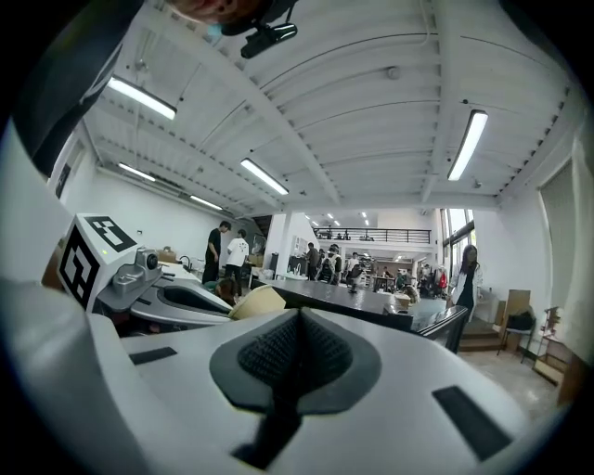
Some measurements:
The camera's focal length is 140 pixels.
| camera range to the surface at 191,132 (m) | 1.84 |
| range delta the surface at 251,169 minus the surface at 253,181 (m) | -1.10 |
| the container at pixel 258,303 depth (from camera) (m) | 0.18 |
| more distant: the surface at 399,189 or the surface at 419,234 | surface at 419,234 |
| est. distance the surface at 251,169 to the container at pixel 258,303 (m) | 2.73 |
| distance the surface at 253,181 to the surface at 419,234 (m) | 5.62 |
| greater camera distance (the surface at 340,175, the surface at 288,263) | surface at 288,263 |
